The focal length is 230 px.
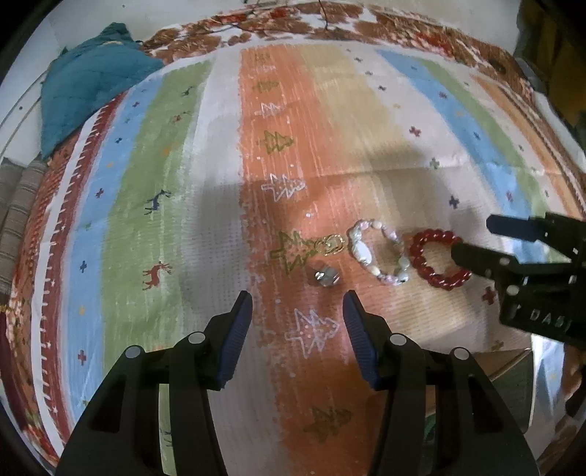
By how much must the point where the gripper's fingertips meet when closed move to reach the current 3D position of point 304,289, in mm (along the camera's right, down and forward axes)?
(6, 3, 45)

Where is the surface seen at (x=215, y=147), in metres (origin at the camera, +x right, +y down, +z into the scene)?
(-0.097, -0.111, 0.237)

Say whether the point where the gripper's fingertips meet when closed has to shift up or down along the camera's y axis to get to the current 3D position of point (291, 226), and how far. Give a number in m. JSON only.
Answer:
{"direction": "up", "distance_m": 0.049}

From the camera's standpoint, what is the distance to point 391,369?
0.216 feet

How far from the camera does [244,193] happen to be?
0.693ft

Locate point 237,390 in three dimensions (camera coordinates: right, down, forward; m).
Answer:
(-0.046, 0.115, 0.143)

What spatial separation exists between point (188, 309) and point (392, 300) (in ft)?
0.570

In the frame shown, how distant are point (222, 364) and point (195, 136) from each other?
27.4 cm

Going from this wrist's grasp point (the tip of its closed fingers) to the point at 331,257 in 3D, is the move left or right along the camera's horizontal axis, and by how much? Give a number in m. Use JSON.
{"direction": "right", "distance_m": 0.029}

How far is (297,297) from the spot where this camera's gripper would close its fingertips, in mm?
43

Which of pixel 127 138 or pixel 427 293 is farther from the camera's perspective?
pixel 127 138

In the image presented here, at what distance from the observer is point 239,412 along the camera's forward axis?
13.5 cm

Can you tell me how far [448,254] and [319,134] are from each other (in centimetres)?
19.5

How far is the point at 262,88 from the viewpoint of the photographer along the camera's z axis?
284 millimetres

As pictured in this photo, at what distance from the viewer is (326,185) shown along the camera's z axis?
216mm

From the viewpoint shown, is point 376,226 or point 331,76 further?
point 331,76

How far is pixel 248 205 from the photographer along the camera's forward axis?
20.6cm

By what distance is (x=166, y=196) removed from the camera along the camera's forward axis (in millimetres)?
213

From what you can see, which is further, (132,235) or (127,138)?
(127,138)

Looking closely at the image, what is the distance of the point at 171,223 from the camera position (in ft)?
0.660

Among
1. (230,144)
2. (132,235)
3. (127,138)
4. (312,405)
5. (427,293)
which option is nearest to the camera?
(312,405)

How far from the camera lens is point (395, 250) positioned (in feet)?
0.628

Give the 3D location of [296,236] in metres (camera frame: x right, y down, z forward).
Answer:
(-0.001, -0.004, 0.194)

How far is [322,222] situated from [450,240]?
0.136 metres

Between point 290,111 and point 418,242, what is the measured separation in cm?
22.2

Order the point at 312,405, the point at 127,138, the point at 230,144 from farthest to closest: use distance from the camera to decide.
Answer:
1. the point at 127,138
2. the point at 230,144
3. the point at 312,405

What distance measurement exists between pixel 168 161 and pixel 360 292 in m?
0.260
